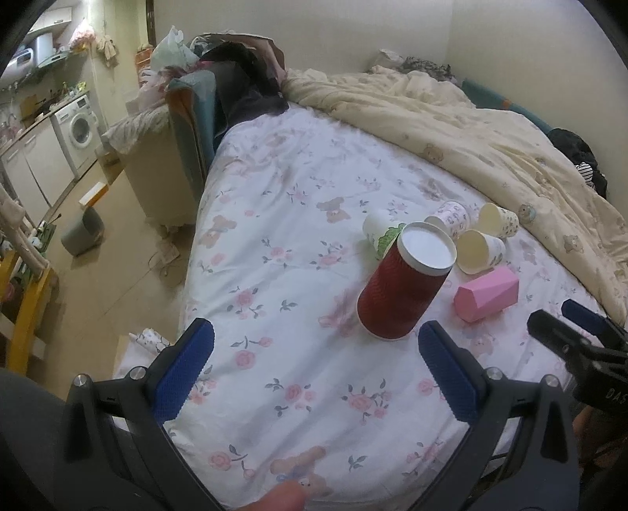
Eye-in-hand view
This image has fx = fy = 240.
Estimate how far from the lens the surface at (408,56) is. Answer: Seen from the camera, the surface at (408,56) lies at a depth of 1172 millimetres.
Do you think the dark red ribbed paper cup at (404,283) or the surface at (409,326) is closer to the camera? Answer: The nearer to the camera, of the dark red ribbed paper cup at (404,283) and the surface at (409,326), is the dark red ribbed paper cup at (404,283).
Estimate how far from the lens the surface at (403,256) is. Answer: The scene depth at the surface at (403,256) is 202 millimetres.
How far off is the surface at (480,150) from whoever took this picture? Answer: The surface at (480,150) sits 516 millimetres from the camera.
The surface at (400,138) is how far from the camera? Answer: Relative to the camera, the surface at (400,138) sits at a depth of 581 millimetres.
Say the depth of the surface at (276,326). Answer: The scene depth at the surface at (276,326) is 263 millimetres.
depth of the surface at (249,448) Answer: The depth of the surface at (249,448) is 161 millimetres.
